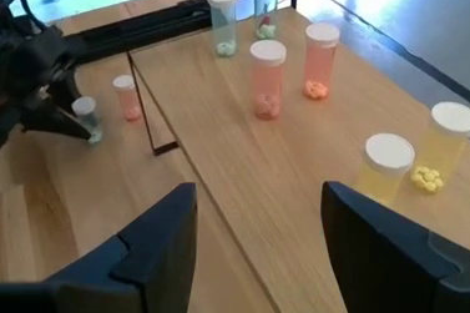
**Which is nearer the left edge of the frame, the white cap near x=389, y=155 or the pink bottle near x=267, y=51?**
The pink bottle.

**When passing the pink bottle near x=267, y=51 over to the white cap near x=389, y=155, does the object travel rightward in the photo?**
Yes.

